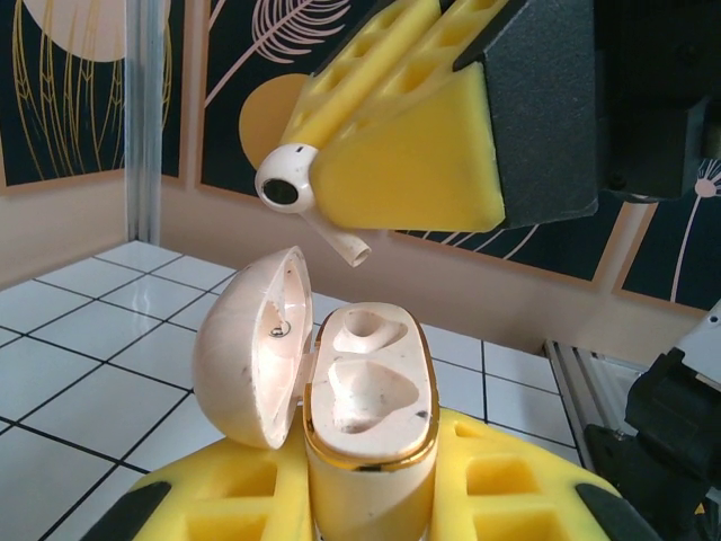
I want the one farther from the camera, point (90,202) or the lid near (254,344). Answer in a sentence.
Comparing the lid near (254,344) and point (90,202), the more distant object is point (90,202).
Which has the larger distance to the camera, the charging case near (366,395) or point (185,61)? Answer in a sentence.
Between point (185,61) and the charging case near (366,395), the one that lies farther from the camera is point (185,61).
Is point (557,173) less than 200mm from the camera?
yes
